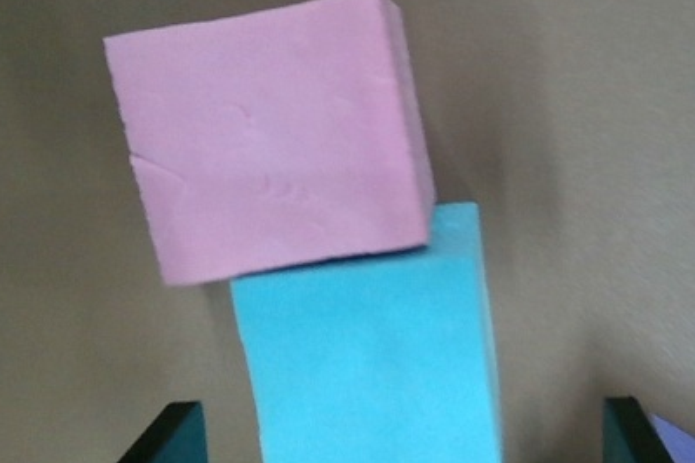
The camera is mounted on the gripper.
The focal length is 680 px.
Which of the pink block seen at (274, 157) and the blue block seen at (371, 361) is closer to the fingertips of the robot arm?
Answer: blue block
